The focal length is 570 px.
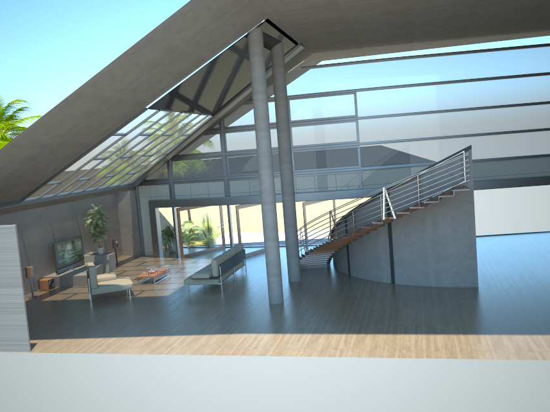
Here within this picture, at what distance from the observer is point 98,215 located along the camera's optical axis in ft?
66.7

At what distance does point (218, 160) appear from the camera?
2128 centimetres

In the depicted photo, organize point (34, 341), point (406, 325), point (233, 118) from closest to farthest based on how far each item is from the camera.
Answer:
point (406, 325) → point (34, 341) → point (233, 118)

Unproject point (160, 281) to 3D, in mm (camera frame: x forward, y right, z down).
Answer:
(18169, -3648, 2410)

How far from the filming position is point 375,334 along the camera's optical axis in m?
11.6

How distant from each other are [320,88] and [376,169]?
348 cm

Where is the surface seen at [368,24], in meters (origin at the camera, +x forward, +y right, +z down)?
(15.55, 2.58, -4.99)

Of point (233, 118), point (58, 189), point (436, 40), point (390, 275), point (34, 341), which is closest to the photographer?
point (34, 341)

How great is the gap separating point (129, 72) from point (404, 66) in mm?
10819

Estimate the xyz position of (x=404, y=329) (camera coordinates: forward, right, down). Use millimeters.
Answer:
(11823, 2686, 2559)

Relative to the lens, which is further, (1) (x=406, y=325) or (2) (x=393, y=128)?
(2) (x=393, y=128)

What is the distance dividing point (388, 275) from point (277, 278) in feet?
10.7

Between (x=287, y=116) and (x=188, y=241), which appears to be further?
(x=188, y=241)

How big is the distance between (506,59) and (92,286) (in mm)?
15187

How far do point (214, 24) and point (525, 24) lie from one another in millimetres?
10552

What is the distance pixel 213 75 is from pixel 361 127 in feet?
21.5

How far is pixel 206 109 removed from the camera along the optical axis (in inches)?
719

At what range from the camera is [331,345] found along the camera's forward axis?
11.3m

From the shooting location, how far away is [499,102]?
63.5 feet

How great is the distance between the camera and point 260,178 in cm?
1427

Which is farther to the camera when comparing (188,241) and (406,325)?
(188,241)

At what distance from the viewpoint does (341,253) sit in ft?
56.8

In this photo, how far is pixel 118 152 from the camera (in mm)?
17089
